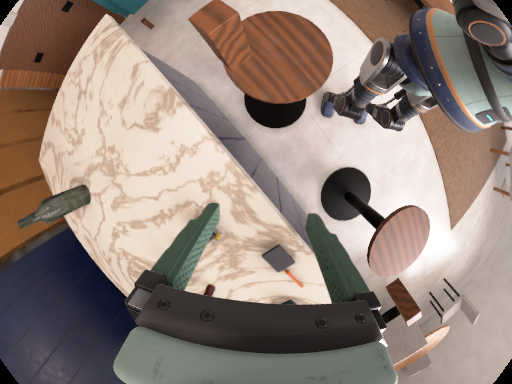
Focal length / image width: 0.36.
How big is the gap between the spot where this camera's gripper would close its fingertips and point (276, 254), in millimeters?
297

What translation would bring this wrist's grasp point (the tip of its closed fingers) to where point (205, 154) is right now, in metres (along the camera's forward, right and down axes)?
(0.225, -0.119, -0.106)

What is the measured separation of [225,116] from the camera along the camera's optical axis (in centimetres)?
120.5

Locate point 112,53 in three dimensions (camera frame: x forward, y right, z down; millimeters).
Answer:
(322, -438, -422)

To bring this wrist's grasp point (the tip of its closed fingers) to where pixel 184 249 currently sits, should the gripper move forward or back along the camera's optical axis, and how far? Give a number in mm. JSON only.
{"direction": "back", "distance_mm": 73}

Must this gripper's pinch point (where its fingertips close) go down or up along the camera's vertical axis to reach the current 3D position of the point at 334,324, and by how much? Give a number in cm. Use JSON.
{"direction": "down", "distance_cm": 2.1}

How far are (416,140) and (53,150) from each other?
94.40 inches

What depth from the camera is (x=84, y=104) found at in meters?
0.373

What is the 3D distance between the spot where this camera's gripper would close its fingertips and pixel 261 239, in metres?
0.288

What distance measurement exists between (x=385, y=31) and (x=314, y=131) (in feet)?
4.052

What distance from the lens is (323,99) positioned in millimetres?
1125

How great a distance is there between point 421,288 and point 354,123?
2.474m

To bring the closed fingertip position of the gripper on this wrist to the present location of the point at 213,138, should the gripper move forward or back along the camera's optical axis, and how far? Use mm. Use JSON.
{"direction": "forward", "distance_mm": 215}

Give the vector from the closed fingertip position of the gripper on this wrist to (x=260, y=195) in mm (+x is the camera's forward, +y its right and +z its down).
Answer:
(241, 3, -15)

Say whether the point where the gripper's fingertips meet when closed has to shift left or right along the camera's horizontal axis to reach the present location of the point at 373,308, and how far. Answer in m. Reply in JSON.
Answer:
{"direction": "right", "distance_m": 0.046}

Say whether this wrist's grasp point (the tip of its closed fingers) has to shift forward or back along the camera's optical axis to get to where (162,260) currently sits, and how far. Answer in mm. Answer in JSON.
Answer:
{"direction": "back", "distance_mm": 85}

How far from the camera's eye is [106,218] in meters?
0.480

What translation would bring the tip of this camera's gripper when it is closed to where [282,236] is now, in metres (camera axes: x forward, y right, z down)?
(0.265, 0.057, 0.085)

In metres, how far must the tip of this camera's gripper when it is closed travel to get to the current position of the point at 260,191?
0.256

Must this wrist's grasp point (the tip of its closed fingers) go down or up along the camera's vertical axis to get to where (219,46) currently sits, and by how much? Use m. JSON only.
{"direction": "up", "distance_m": 0.268}
